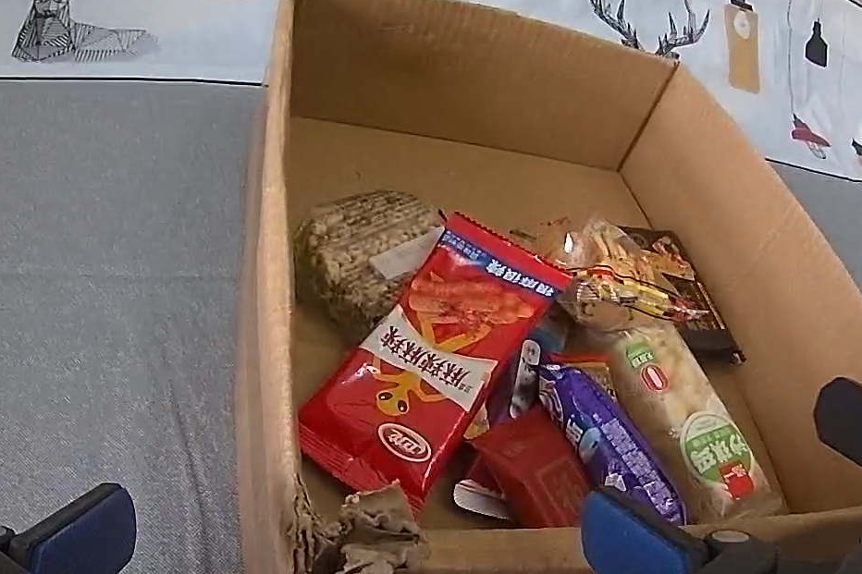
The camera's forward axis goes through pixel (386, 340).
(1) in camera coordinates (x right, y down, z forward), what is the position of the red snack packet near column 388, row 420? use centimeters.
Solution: (1.0, 3.6, 26.7)
